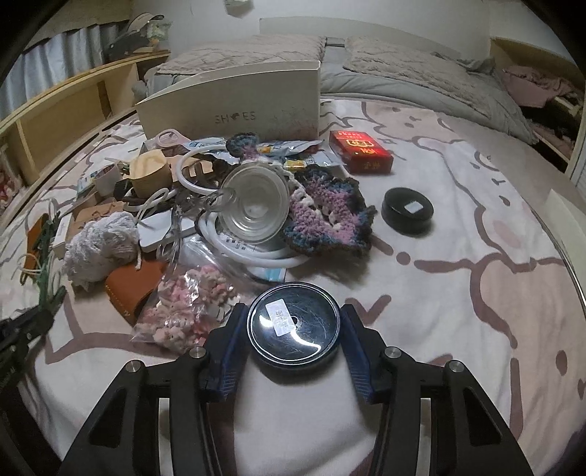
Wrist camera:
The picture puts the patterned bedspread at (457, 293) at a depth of one hundred twenty-six millimetres.
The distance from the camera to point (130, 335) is one hundred eight millimetres.
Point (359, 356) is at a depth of seventy-eight millimetres.
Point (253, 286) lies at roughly one hundred forty millimetres from the camera.
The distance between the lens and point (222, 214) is one hundred fifty-one millimetres.
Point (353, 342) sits eighty-six millimetres from the camera.
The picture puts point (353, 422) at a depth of eighty millimetres.
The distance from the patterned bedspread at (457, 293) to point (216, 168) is two hundred eighteen millimetres.
